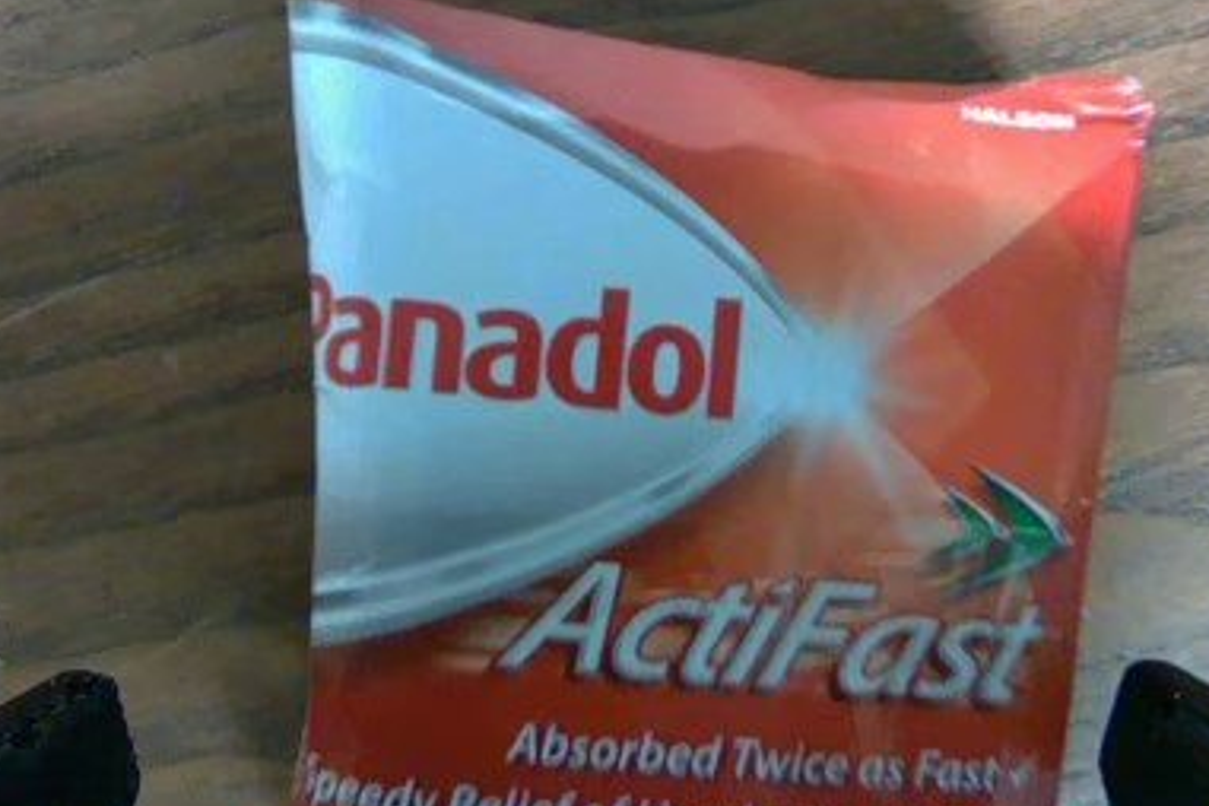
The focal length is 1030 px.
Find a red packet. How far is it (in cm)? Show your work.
Position in the image: (715, 287)
Endpoints: (317, 458), (1093, 509)
Size in pixels = sqrt((1093 - 317)^2 + (509 - 458)^2) = 778 px
True size: about 5.9 cm
Depth = focal length * true size / size in pixels = 1030 * 5.9 / 778 = 7.8 cm
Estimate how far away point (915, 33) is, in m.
0.110
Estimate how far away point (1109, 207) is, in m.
0.079
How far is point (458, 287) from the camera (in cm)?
7.6
